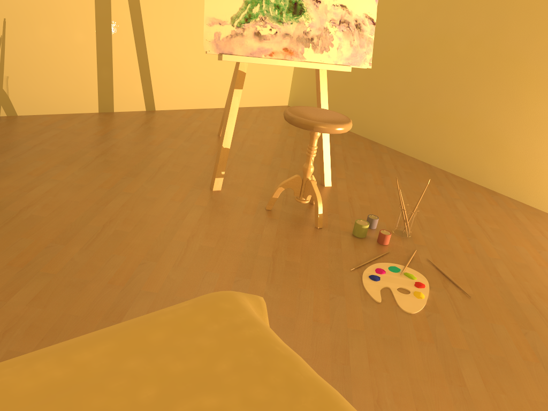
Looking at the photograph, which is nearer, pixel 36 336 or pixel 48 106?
pixel 36 336

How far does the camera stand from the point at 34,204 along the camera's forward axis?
2.24m

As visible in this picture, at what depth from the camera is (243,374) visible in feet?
2.92

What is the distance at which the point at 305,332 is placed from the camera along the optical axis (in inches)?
66.5

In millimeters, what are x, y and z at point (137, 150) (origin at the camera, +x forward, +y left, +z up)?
(3093, 888, 358)

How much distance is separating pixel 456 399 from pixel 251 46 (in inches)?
74.8

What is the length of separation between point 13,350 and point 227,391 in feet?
2.95

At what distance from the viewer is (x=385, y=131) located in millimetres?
4091

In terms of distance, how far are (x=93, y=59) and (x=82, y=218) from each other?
1833mm

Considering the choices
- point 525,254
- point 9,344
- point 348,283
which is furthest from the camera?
point 525,254

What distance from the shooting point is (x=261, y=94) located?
4693 mm

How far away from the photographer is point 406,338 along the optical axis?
1.75 metres

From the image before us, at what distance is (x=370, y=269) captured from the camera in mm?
2150

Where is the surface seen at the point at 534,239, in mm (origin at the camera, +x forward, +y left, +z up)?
(2755, -1511, -197)

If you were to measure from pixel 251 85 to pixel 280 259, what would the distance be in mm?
2827

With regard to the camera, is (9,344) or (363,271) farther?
(363,271)

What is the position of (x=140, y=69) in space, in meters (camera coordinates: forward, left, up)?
(3.80, 1.07, 1.09)

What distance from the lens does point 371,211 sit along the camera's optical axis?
9.07 feet

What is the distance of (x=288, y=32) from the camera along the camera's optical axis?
2579 mm

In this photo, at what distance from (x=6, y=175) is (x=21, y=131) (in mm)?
737

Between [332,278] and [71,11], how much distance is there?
8.78 feet

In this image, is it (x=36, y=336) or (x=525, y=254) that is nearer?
(x=36, y=336)

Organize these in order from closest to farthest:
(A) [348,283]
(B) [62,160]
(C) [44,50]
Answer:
(A) [348,283] → (B) [62,160] → (C) [44,50]
